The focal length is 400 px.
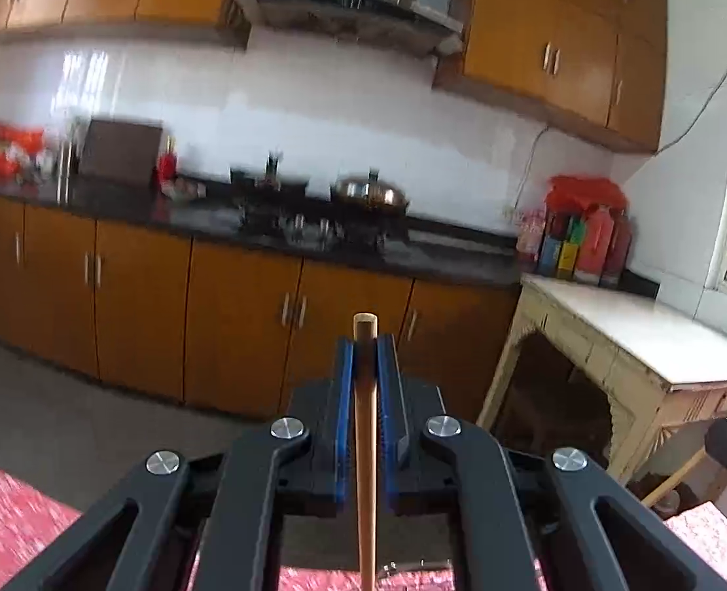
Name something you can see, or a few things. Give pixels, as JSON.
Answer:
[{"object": "pale wooden chopstick", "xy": [366, 477]}]

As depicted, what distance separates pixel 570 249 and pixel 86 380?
2172 mm

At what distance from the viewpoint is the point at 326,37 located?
4.853ft

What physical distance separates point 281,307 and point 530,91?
3.996 ft

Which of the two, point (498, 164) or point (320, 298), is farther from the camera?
point (498, 164)

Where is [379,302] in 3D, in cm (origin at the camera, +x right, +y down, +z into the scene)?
(5.1, 2.1, 131.5)

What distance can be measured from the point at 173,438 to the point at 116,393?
0.339 meters

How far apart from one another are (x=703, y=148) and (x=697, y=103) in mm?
220

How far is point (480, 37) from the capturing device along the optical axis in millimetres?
1224

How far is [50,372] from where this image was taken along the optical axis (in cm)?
126.2

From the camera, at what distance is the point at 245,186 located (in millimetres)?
1325

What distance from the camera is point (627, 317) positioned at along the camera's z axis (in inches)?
40.38

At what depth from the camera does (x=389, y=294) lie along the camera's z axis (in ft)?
4.301

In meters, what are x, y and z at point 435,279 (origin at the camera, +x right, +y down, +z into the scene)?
(0.235, -0.052, 1.310)

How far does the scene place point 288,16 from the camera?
1.262 m

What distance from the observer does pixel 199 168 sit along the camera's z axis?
1.611m

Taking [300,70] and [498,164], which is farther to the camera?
[498,164]
